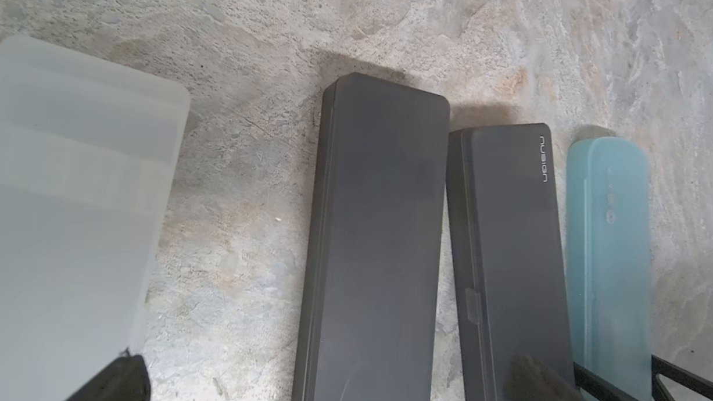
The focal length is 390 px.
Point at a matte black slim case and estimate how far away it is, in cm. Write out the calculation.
Position in the image: (369, 301)
Edge pixels: (305, 276), (437, 285)
Apparent span = sqrt((437 - 305)^2 + (285 - 276)^2) = 132 px
True span: about 7.0 cm
Depth = focal length * true span / apparent span = 390 * 7.0 / 132 = 20.7 cm
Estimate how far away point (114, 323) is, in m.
0.146
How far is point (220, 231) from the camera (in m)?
0.184
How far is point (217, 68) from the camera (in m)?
0.189
